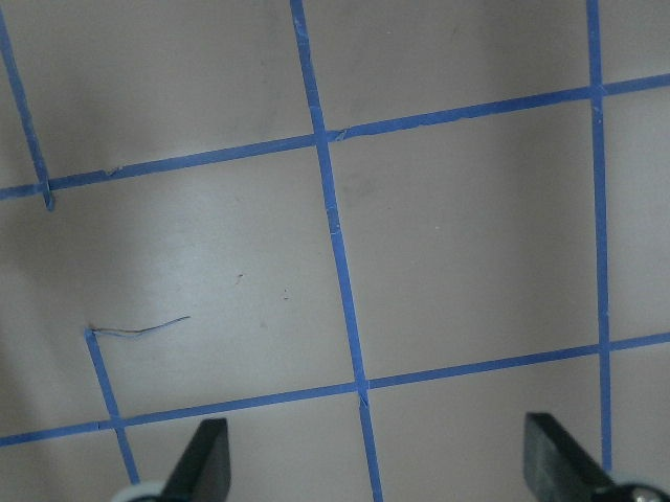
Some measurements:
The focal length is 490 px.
Query: What depth would a depth sensor at the camera report for the surface at 185,289?
[a] 45.3 cm
[b] 29.7 cm
[c] 19.5 cm
Result: a
Query: 50 cm — is the surface at 169,77 closer than that to the camera?
[a] Yes
[b] No
Result: a
Query: Measure the surface at 347,85 to the surface at 99,398, straight line.
[a] 38.1 cm
[b] 132.8 cm
[c] 20.4 cm
[d] 71.1 cm
Result: a
Query: Measure the straight-line distance from the surface at 169,77 to the surface at 421,52.
[a] 21.2 cm
[b] 36.4 cm
Result: a
Query: The surface at 99,398 is it farther from camera than the surface at 347,85?
[a] Yes
[b] No
Result: a
